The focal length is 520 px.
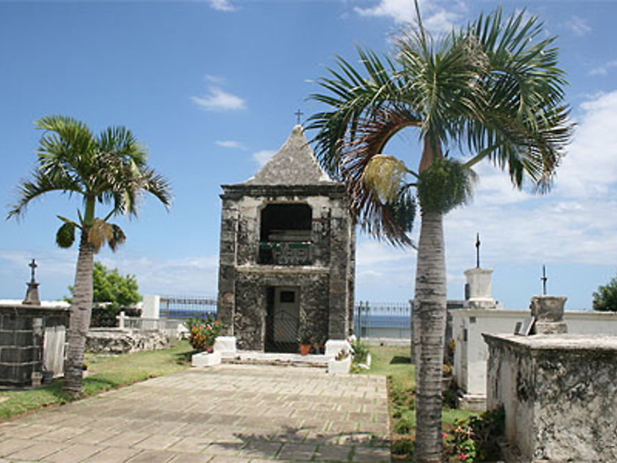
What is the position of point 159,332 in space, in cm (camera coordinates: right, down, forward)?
(-587, 401, 2078)

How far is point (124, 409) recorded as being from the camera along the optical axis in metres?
9.04

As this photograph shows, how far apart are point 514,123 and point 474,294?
5.86 metres

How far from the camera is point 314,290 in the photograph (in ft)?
56.7

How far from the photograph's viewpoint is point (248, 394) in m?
11.0

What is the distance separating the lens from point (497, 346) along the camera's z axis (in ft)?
22.8

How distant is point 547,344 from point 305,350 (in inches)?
473

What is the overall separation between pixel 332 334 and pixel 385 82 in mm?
11369

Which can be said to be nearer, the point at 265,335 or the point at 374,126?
the point at 374,126

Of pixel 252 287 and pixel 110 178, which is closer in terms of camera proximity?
pixel 110 178

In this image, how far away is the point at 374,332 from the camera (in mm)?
23814

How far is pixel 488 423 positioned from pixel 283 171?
13.4 m

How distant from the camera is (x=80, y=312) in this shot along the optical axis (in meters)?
9.92

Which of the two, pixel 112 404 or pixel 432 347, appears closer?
pixel 432 347

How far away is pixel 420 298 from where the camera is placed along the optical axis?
6.23 m

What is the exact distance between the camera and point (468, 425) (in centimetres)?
661

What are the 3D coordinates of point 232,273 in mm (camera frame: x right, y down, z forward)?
(-2567, 1403, 17667)

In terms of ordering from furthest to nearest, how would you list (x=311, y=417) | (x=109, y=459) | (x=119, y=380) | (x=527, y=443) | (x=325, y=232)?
1. (x=325, y=232)
2. (x=119, y=380)
3. (x=311, y=417)
4. (x=109, y=459)
5. (x=527, y=443)

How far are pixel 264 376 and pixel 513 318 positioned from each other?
6.71 meters

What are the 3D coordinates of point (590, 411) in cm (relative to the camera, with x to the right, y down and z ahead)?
(272, 174, 504)

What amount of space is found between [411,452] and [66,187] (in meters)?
7.76

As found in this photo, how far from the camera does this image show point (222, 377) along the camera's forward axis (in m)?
13.3

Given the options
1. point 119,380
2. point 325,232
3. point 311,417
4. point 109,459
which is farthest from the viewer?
point 325,232
